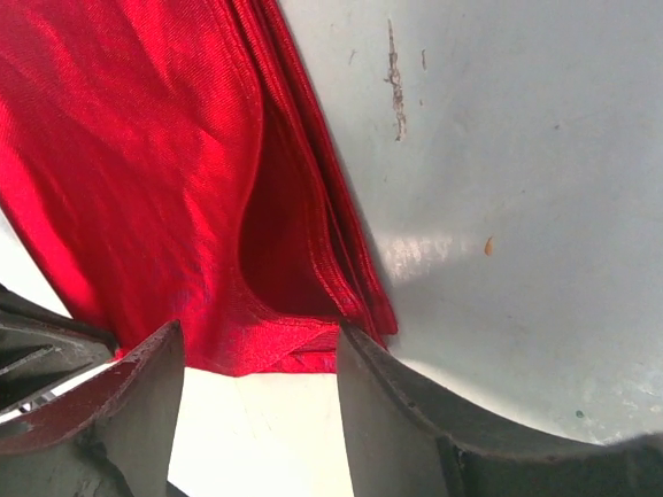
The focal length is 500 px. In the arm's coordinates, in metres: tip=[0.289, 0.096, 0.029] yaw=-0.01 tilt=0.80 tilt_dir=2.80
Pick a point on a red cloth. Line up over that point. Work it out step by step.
Red cloth: pixel (130, 106)
Going straight down, the gripper lands at: (299, 303)
Gap right in the picture ≈ -0.082 m
Gap up in the picture ≈ 0.044 m
Picture right, in the arm's axes = (cos(yaw), sin(yaw)) = (cos(-0.01), sin(-0.01)) = (1.000, -0.010)
Picture up, in the arm's axes = (-sin(yaw), cos(yaw)) = (0.010, 1.000)
Move = gap right * picture right + gap up * picture up = -0.082 * (1.000, -0.010) + 0.044 * (0.010, 1.000) = (-0.082, 0.045) m
New position = tip + move = (0.289, 0.096) + (-0.082, 0.045) = (0.207, 0.141) m
Length of the move = sqrt((-0.082)^2 + 0.045^2) = 0.094 m
Lined up before the move (within 0.02 m)? 0.094 >= 0.02, so no
